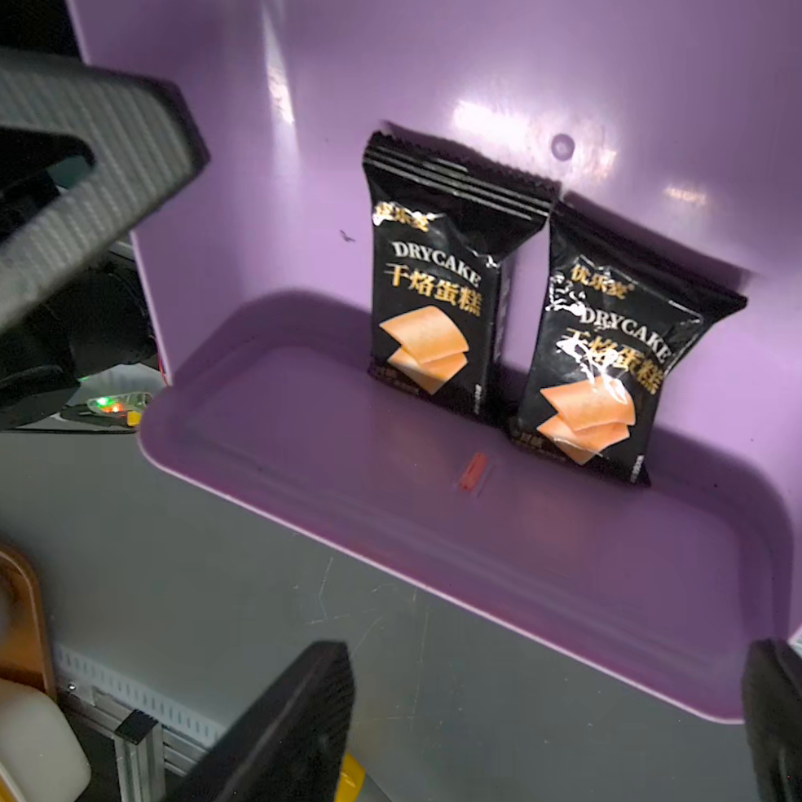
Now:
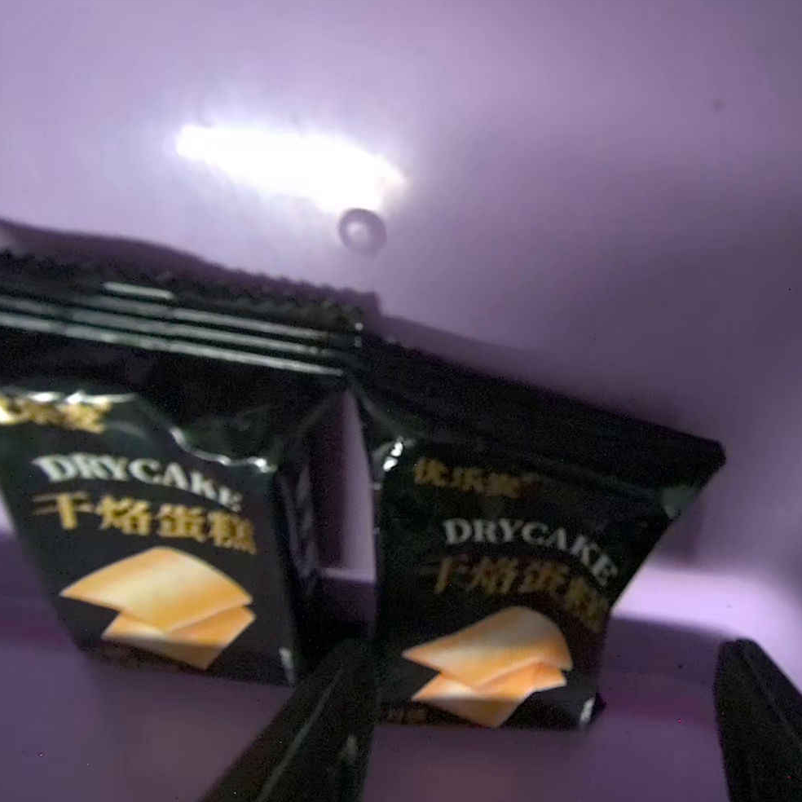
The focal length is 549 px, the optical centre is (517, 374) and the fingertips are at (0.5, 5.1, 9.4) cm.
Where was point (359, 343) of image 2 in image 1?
[552, 205]
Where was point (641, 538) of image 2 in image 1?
[688, 337]
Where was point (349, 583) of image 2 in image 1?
[516, 371]
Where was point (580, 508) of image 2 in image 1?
[657, 313]
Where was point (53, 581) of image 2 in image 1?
[377, 318]
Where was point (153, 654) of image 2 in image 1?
[409, 378]
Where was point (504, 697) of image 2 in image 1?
[590, 445]
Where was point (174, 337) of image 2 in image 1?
[465, 190]
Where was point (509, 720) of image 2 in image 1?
[589, 463]
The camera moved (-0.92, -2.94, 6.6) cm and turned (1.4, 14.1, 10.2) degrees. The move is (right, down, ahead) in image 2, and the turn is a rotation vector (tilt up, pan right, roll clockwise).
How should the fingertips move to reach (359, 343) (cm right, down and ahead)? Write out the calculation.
Same point in image 1: (552, 205)
Lens distortion: small, but non-square pixels can throw off triangulation
Depth by eye ≈ 8.1 cm
Right of the camera = (x - centre x) * depth / focal length = (359 - 517) * 8.1 / 549 = -2.3 cm
Down from the camera = (y - centre y) * depth / focal length = (343 - 374) * 8.1 / 549 = -0.5 cm
Offset = (right, down, depth) - fingertips = (-2.3, -0.5, 8.1) - (0.5, 5.1, 9.4) = (-2.8, -5.6, -1.3) cm
Would closing now pinch that exact spot? no
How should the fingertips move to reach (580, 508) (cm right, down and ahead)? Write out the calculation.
Same point in image 1: (657, 313)
Lens distortion: small, but non-square pixels can throw off triangulation
Depth by eye ≈ 8.8 cm
Right of the camera = (x - centre x) * depth / focal length = (580 - 517) * 8.8 / 549 = 1.0 cm
Down from the camera = (y - centre y) * depth / focal length = (508 - 374) * 8.8 / 549 = 2.1 cm
Offset = (right, down, depth) - fingertips = (1.0, 2.1, 8.8) - (0.5, 5.1, 9.4) = (0.5, -3.0, -0.6) cm
Would closing now pinch that exact spot? no
